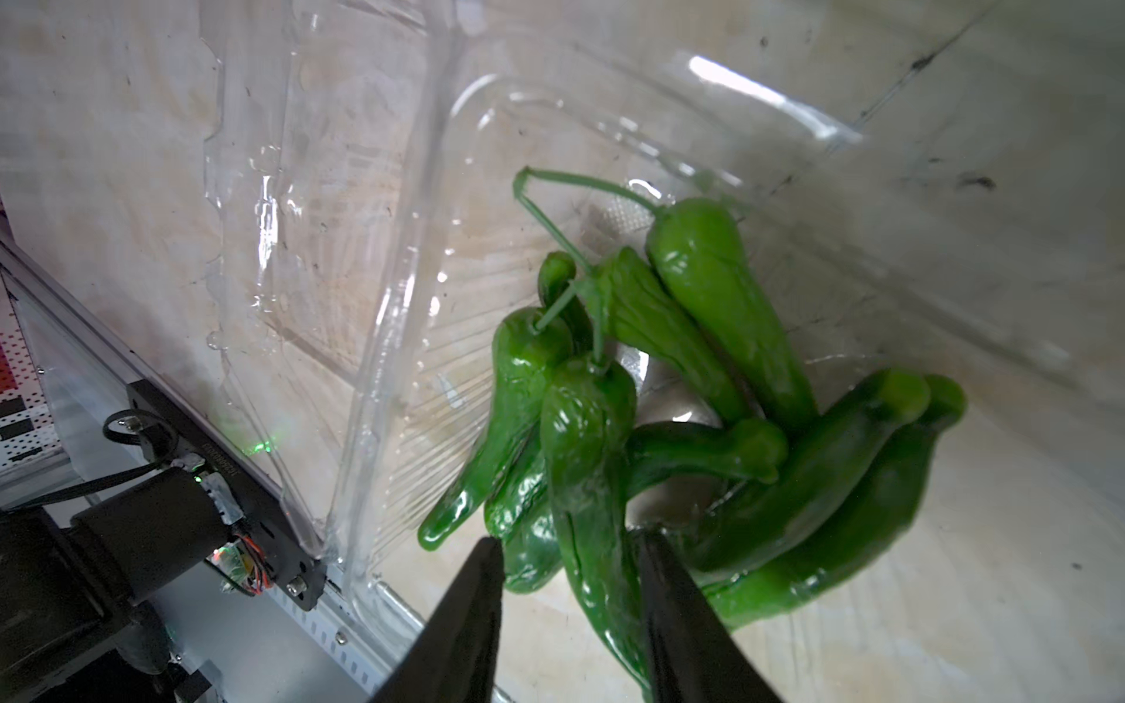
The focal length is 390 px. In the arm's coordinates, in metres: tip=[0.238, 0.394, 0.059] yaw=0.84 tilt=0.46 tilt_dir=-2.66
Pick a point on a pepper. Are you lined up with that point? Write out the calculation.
Pepper: at (873, 518)
Spot straight below the gripper: (575, 555)
Gap right in the image ≈ 0.063 m
Gap up in the image ≈ 0.017 m
Image right, in the arm's axes = (cos(yaw), sin(yaw)) = (cos(0.84), sin(0.84)) = (0.667, 0.745)
Image up, in the arm's axes = (-sin(yaw), cos(yaw)) = (-0.745, 0.667)
Move = gap right × image right + gap up × image up = 0.063 × (0.667, 0.745) + 0.017 × (-0.745, 0.667) = (0.029, 0.058) m
Goal = tip + move = (0.238, 0.394) + (0.029, 0.058) = (0.267, 0.452) m
Length of the move = √(0.029² + 0.058²) = 0.065 m
Lined up (within 0.02 m)? 0.065 ≥ 0.02, so no
